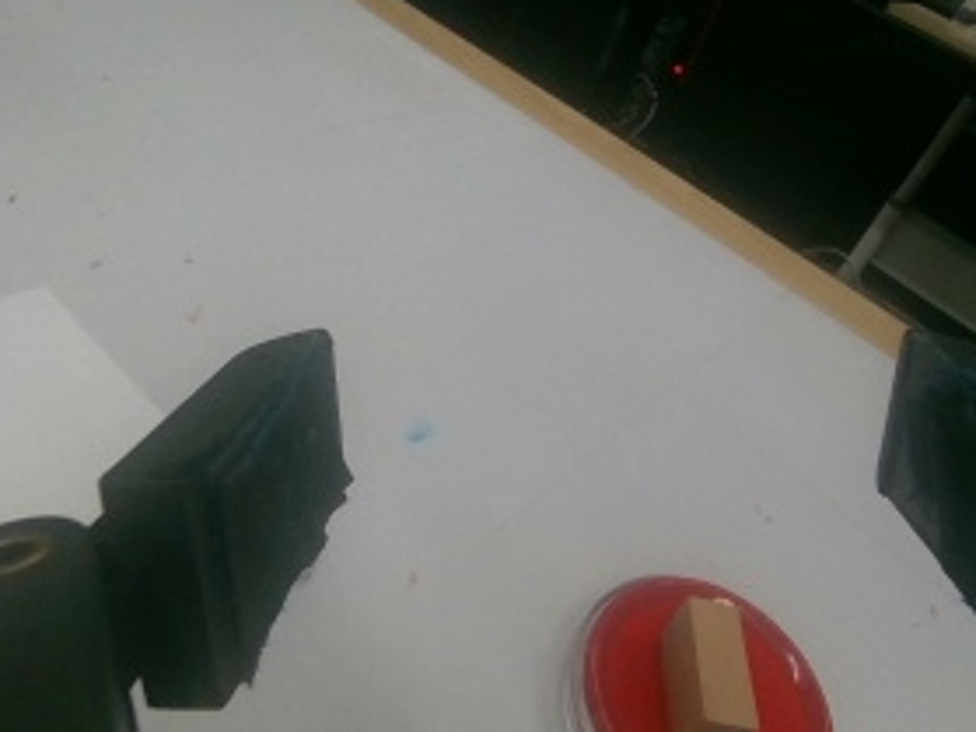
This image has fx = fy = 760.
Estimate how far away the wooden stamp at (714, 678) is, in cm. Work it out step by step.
Physical size ~ 2.3 cm
Opposite edges: (665, 683), (749, 675)
Size in the image = sqrt((749 - 665)**2 + (683 - 675)**2) = 84 px
Depth = focal length * physical size / size in the image = 760 * 2.3 / 84 = 20.8 cm
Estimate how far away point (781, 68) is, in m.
1.636
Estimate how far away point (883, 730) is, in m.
0.243
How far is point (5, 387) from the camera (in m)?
0.232
